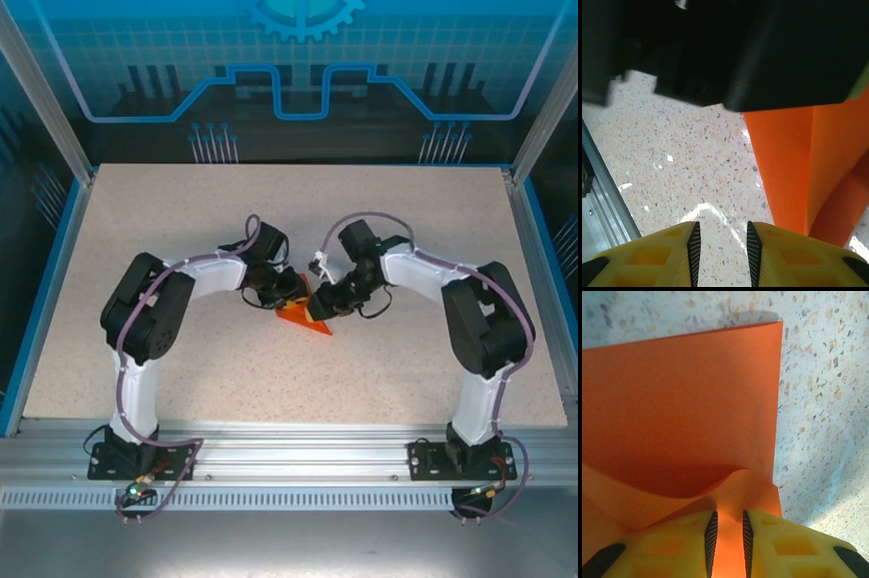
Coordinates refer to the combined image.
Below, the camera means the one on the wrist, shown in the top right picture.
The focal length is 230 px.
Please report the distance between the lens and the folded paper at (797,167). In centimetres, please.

About 13.4 cm from the camera.

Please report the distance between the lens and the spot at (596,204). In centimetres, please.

About 36.8 cm from the camera.

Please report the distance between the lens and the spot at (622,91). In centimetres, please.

About 26.3 cm from the camera.

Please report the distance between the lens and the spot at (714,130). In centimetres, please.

About 17.3 cm from the camera.

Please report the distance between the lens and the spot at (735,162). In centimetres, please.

About 16.4 cm from the camera.

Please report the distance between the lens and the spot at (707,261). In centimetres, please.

About 19.9 cm from the camera.

